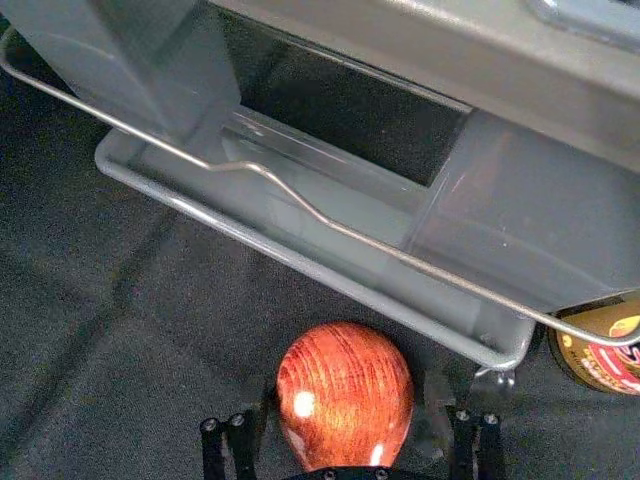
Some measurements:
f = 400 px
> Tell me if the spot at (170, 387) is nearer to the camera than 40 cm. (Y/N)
Y
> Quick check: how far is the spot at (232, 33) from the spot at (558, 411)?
28.9 cm
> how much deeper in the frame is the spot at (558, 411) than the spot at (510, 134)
11.6 cm
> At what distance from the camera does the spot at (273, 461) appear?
18.8 cm
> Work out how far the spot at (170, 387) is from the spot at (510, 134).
19.1 cm
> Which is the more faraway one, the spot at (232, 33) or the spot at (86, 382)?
the spot at (232, 33)
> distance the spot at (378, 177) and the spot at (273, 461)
15.4 cm
